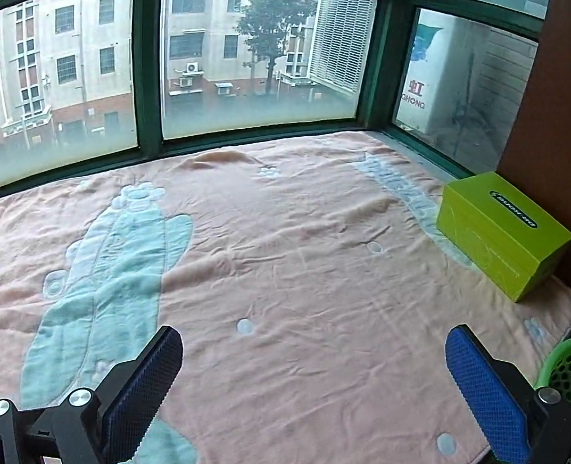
Roughly how far is the pink blanket at (313, 258) from pixel (441, 21) in the actual scene (metres)? Answer in JSON. -> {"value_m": 0.948}
How far is the pink blanket at (313, 258) from where the picture was taken (metres)? Answer in JSON. -> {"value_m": 0.458}
I'd like the distance from the camera to pixel (380, 26). I need it in metres. Answer in JSON. -> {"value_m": 0.740}
Pixel (441, 21) — depth (metres)? Answer in JSON. -> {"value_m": 0.830}
